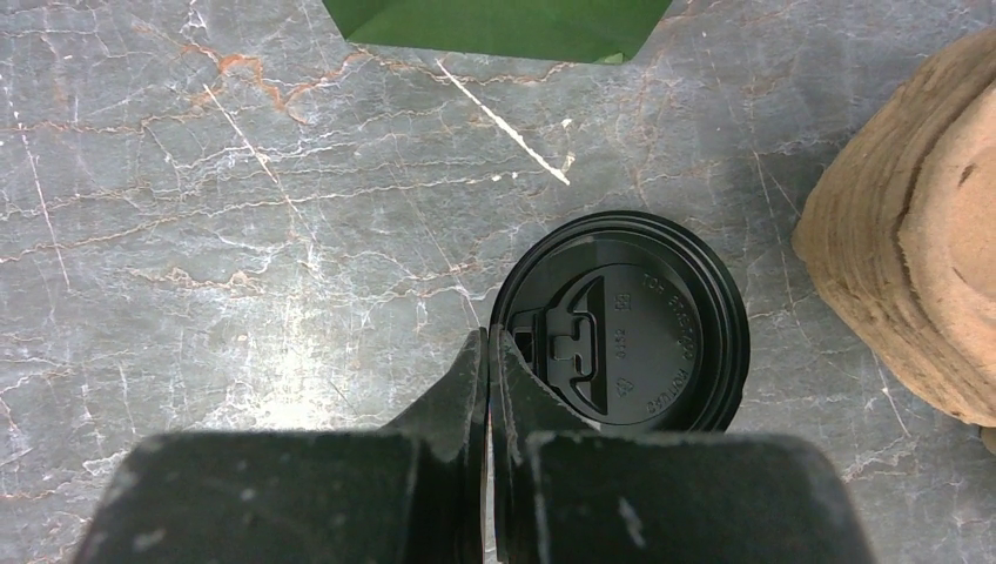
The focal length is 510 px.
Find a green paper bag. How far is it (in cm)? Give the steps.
Location: (562, 29)
Edge pixels: (340, 31), (651, 31)
Apparent span = 651 - 340 = 311 px
Physical span ~ 11.1 cm
Distance from the camera = focal length * physical span / apparent span = 510 * 11.1 / 311 = 18.2 cm
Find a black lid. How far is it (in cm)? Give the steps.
Location: (620, 311)
Edge pixels: (543, 240), (734, 412)
Apparent span = sqrt((734 - 543)**2 + (412 - 240)**2) = 257 px
Physical span ~ 8.6 cm
Distance from the camera = focal length * physical span / apparent span = 510 * 8.6 / 257 = 17.1 cm
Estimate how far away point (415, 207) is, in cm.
19.4
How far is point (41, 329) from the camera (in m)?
0.192
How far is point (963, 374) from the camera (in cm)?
12.8
